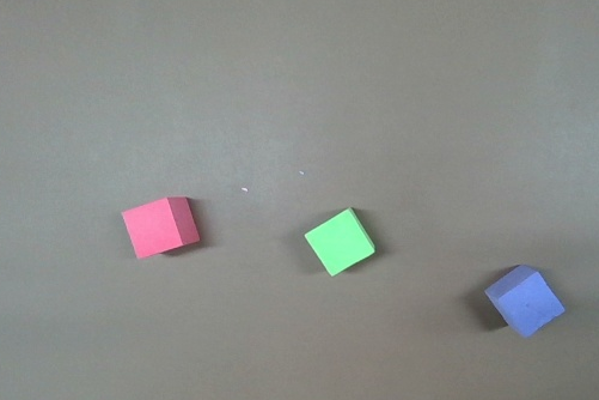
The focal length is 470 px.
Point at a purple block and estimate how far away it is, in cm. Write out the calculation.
Location: (524, 301)
Edge pixels: (506, 275), (543, 325)
Apparent size = sqrt((543 - 506)**2 + (325 - 275)**2) = 62 px
Real size ~ 7.4 cm
Distance = focal length * real size / apparent size = 470 * 7.4 / 62 = 56.1 cm
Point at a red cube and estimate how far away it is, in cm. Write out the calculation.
Location: (163, 228)
Edge pixels: (129, 236), (192, 216)
Apparent size = sqrt((192 - 129)**2 + (236 - 216)**2) = 66 px
Real size ~ 7.8 cm
Distance = focal length * real size / apparent size = 470 * 7.8 / 66 = 55.5 cm
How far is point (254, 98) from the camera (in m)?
0.58
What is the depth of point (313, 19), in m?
0.57
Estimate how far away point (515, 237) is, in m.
0.59
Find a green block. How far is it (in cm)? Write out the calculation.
Location: (340, 242)
Edge pixels: (318, 257), (365, 228)
Apparent size = sqrt((365 - 318)**2 + (257 - 228)**2) = 55 px
Real size ~ 6.5 cm
Distance = focal length * real size / apparent size = 470 * 6.5 / 55 = 55.5 cm
